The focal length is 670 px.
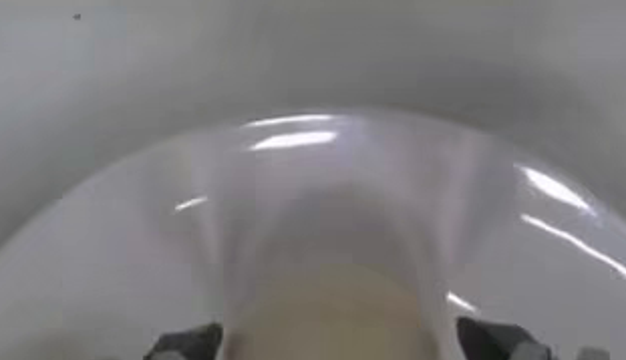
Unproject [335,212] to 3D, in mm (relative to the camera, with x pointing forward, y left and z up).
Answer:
(250, -8, -12)

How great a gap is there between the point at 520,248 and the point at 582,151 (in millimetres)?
54

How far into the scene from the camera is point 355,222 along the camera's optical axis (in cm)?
25.0

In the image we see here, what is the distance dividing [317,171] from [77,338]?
0.105m

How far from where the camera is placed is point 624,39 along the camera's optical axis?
0.920 feet

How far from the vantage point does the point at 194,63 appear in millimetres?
269

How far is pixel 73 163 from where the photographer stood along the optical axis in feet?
0.852

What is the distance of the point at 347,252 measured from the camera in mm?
249

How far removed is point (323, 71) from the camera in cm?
27.1

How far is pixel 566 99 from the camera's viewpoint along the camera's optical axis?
0.899ft

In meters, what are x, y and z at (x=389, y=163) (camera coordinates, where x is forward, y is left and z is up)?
(0.250, -0.029, 0.006)

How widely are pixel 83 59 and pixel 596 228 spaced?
0.211m

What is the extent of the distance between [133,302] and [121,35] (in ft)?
0.354

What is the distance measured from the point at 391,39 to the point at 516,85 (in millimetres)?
55

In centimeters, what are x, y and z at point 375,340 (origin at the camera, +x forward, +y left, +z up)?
(24.4, -2.3, -6.0)

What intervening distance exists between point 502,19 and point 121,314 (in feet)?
0.633

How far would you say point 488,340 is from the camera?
0.196 m

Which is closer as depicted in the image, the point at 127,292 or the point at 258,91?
the point at 127,292

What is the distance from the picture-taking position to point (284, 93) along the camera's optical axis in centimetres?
26.9

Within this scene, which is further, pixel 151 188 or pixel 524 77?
pixel 524 77
